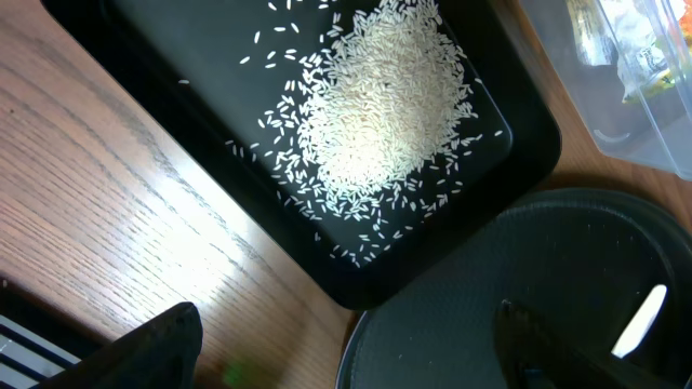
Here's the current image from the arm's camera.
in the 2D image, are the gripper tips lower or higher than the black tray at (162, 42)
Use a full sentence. The gripper tips are lower in the 2D image.
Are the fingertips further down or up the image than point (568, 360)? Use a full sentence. In the image, the fingertips appear further up.
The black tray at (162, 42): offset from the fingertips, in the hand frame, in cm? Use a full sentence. Expressed in the hand's own frame, the displacement to the black tray at (162, 42) is 11.6 cm to the left, 6.2 cm up and 16.4 cm forward.
